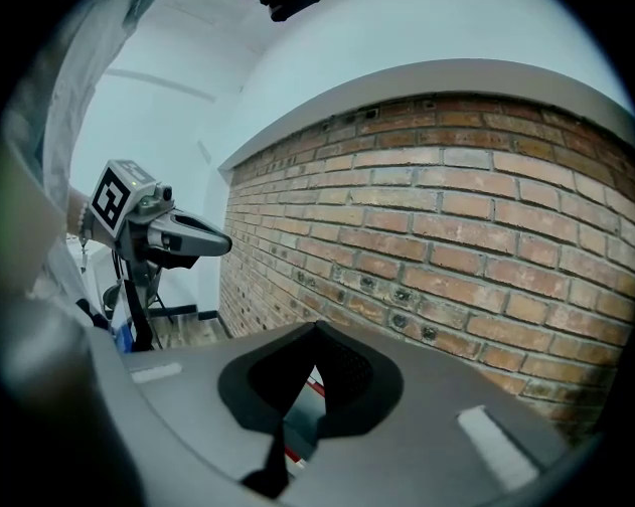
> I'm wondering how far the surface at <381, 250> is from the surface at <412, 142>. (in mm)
roughly 302 millimeters
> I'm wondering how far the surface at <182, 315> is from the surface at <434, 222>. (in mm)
roughly 1998 millimeters
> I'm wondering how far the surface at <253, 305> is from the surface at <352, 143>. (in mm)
roughly 903 millimeters
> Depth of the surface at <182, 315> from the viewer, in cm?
roughly 119 centimeters
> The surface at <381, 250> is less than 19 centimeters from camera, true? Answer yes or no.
no
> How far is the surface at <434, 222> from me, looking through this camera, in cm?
roughly 29 centimeters
